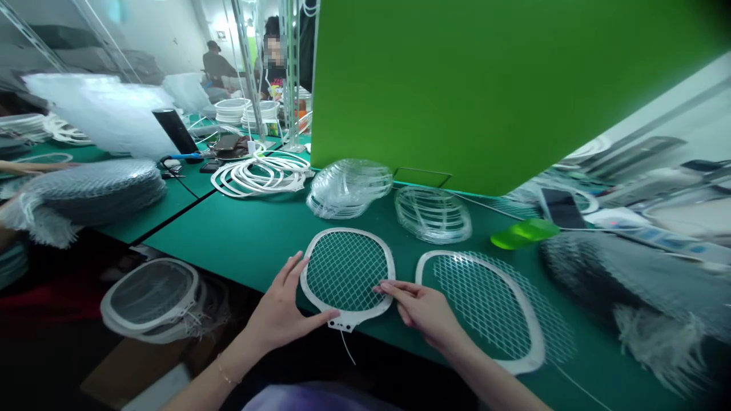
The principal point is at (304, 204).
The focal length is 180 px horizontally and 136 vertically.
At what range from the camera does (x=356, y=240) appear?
0.397m

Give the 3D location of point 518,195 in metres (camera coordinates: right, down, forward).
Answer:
(0.656, -0.038, 0.546)

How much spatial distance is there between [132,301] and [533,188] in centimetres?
118.7

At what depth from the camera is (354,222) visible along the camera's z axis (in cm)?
45.9

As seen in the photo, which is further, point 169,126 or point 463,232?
point 169,126

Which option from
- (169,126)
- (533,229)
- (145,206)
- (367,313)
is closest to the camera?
(367,313)

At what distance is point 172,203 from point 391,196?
2.056 feet

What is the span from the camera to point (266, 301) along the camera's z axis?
0.873 ft

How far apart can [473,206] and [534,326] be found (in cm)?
36.4

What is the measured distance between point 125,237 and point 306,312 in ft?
1.485

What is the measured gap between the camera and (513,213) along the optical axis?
509 mm

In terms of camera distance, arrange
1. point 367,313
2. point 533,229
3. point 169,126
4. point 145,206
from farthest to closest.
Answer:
point 169,126, point 145,206, point 533,229, point 367,313

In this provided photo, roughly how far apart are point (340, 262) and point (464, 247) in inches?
11.59

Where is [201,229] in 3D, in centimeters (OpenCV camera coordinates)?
(-25.0, 7.9, 43.3)

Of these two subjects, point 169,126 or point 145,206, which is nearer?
point 145,206

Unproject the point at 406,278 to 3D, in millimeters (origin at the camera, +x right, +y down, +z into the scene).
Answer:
(198, 187, 345)

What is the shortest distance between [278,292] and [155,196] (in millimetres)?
482

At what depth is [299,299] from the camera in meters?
0.316

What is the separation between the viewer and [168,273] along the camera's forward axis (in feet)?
1.541

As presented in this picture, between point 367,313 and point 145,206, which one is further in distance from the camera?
point 145,206

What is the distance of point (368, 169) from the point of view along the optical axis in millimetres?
502

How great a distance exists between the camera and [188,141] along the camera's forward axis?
1.974 ft

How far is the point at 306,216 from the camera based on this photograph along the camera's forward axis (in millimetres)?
471
